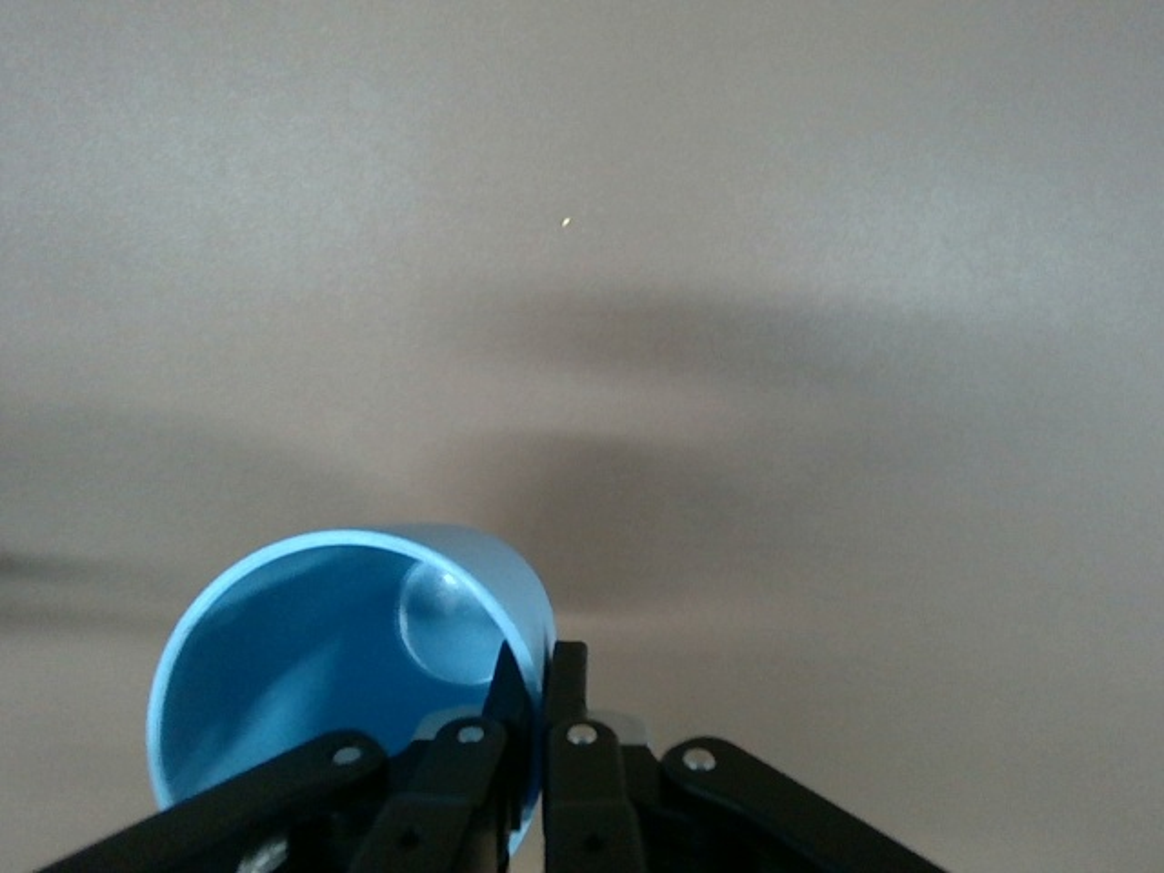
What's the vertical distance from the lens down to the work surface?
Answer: The lens's height over the work surface is 29.6 cm.
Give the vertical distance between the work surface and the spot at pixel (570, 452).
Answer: The spot at pixel (570, 452) is 0.0 cm above the work surface.
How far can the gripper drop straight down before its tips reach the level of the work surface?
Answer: To bring its tips level with the work surface, the hand must descend 15.2 cm.
